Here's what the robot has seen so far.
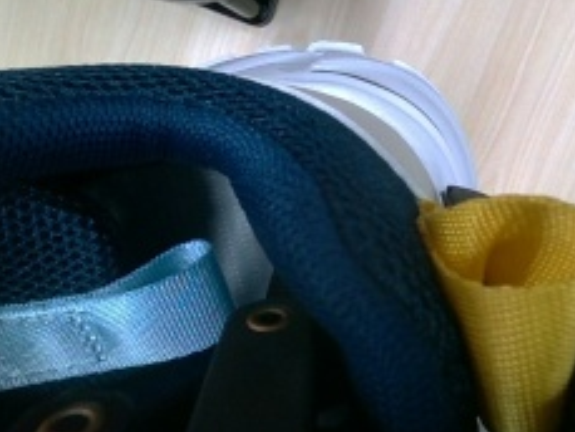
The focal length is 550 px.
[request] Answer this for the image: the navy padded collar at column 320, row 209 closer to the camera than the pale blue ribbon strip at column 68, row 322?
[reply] yes
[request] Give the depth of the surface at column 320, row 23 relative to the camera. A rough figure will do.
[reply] 394mm
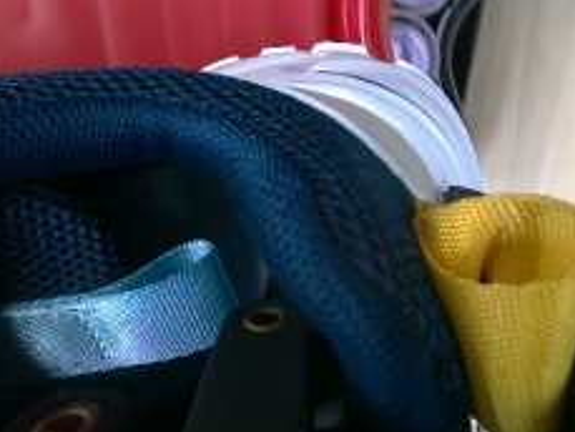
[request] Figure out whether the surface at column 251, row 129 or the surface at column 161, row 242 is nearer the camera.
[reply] the surface at column 251, row 129
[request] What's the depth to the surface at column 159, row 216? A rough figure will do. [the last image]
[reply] 103mm
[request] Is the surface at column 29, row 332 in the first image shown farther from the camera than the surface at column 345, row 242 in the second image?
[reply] yes
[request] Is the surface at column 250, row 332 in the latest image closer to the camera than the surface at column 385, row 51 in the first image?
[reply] yes
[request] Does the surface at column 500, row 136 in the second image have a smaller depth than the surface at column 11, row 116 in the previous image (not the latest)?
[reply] no
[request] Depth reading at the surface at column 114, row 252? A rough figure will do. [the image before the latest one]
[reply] 100mm
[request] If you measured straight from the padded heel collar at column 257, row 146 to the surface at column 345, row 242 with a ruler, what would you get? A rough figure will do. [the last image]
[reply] 20mm
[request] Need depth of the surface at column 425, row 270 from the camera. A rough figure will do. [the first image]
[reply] 73mm
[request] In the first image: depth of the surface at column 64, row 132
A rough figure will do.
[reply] 86mm
